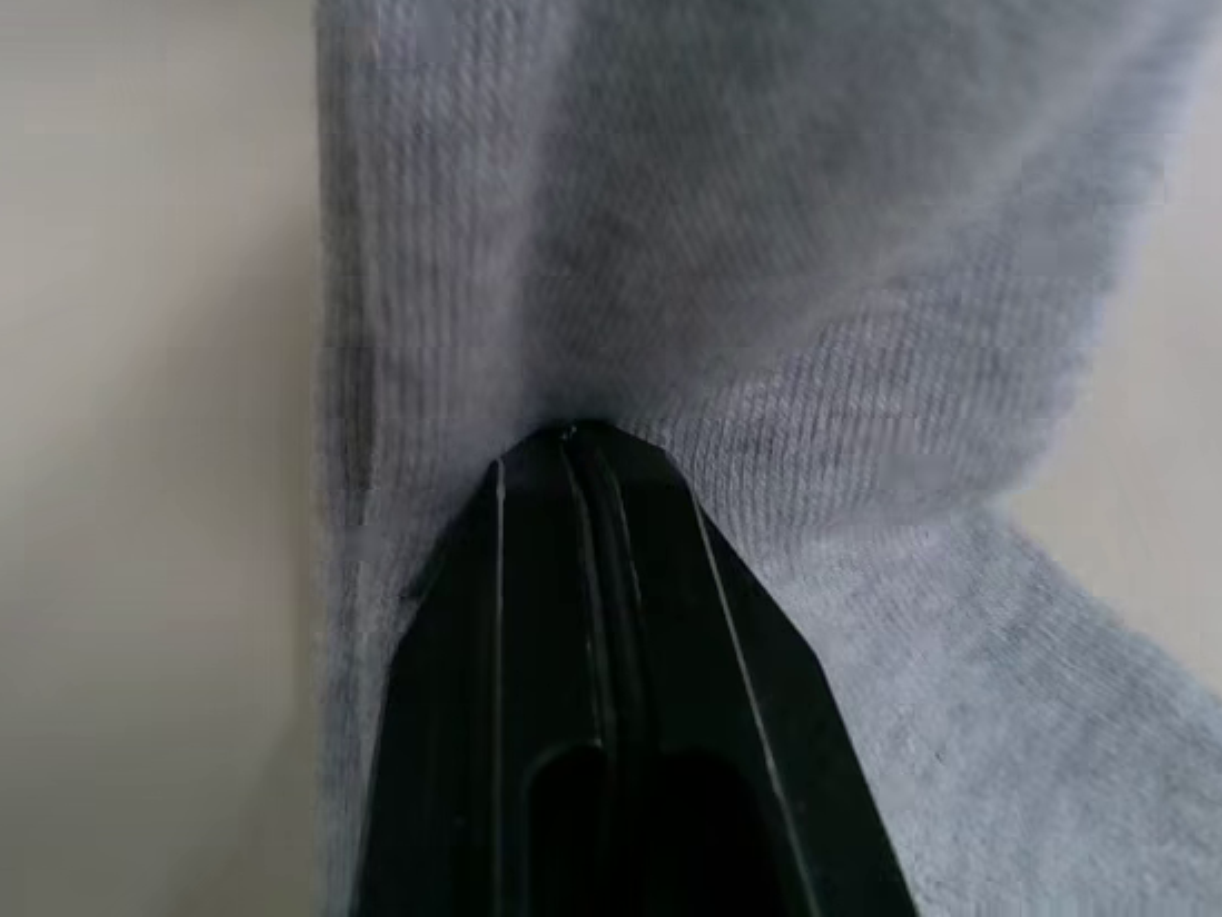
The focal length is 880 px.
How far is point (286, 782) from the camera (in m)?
0.080
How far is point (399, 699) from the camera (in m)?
0.062
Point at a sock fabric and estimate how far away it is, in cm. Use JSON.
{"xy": [702, 250], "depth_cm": 7.4}
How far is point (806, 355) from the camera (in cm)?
8.5
